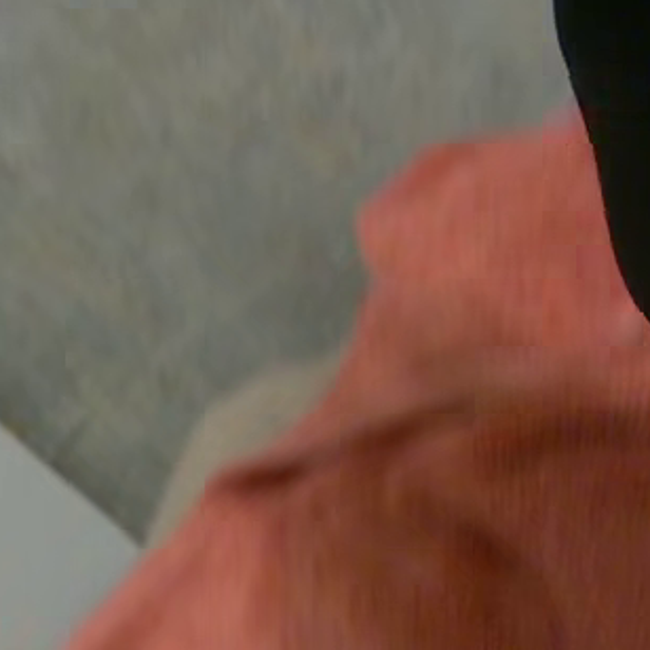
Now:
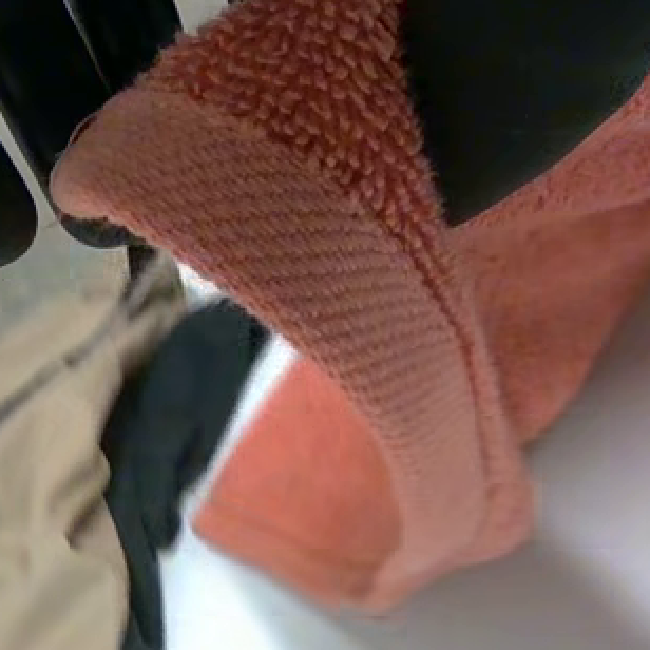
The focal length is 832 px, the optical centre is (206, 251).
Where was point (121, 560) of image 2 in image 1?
out of view
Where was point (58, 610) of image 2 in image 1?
out of view
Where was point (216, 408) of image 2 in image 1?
out of view
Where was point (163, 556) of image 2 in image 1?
out of view
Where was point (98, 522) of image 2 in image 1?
out of view
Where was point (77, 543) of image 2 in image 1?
out of view
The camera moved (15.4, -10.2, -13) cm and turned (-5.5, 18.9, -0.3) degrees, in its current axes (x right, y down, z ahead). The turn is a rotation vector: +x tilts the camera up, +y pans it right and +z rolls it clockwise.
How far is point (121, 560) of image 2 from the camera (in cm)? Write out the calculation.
Match in image 1: out of view, so can't triangulate
Depth by eye ≈ 35.3 cm
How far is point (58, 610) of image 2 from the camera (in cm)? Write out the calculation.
Match in image 1: out of view, so can't triangulate
Depth by eye ≈ 33.8 cm
